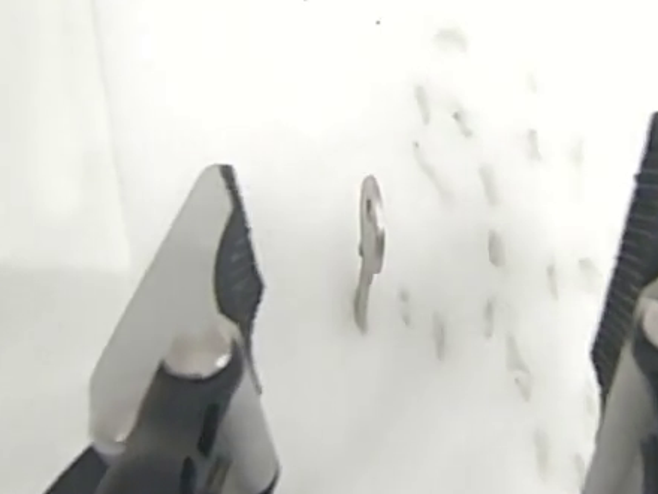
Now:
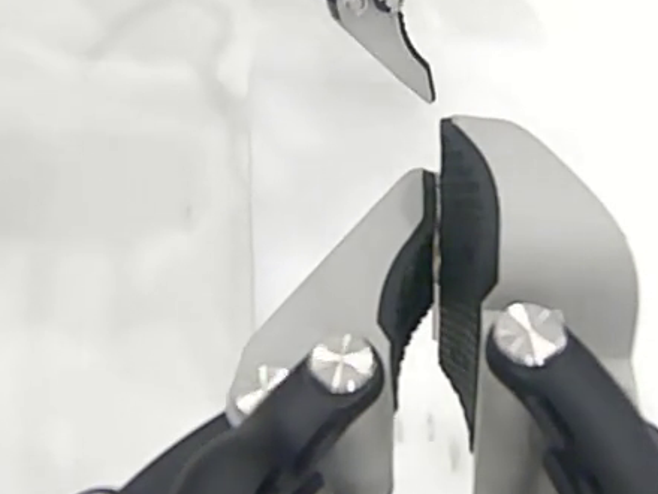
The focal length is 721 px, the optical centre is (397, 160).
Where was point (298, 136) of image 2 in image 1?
out of view
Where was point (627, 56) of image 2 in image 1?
out of view
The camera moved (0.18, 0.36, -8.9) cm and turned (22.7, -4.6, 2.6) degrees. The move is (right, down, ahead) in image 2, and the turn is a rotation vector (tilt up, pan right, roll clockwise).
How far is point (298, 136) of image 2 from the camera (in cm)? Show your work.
In image 1: out of view, so can't triangulate
Depth by eye ≈ 26.6 cm
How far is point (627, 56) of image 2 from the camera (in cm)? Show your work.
In image 1: out of view, so can't triangulate
Depth by eye ≈ 32.8 cm
